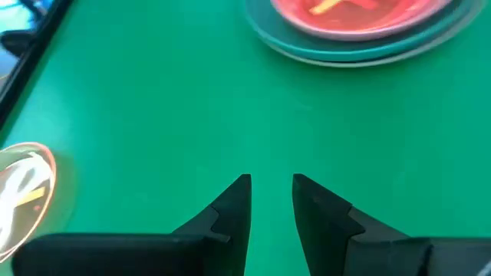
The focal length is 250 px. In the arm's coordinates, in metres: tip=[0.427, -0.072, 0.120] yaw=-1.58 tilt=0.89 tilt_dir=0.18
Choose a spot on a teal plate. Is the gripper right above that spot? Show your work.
Teal plate: at (309, 47)
Spot straight below the gripper: (291, 230)
Gap right in the image ≈ 0.036 m
Gap up in the image ≈ 0.182 m
Image right, in the arm's axes = (cos(yaw), sin(yaw)) = (cos(-1.58), sin(-1.58)) = (-0.009, -1.000)
Image up, in the arm's axes = (-sin(yaw), cos(yaw)) = (1.000, -0.009)
Move = gap right × image right + gap up × image up = 0.036 × (-0.009, -1.000) + 0.182 × (1.000, -0.009) = (0.182, -0.038) m
Target = tip + move = (0.427, -0.072) + (0.182, -0.038) = (0.609, -0.110) m
Distance to move = √(0.182² + (-0.038)²) = 0.186 m
Lined up (within 0.02 m)? 0.186 ≥ 0.02, so no
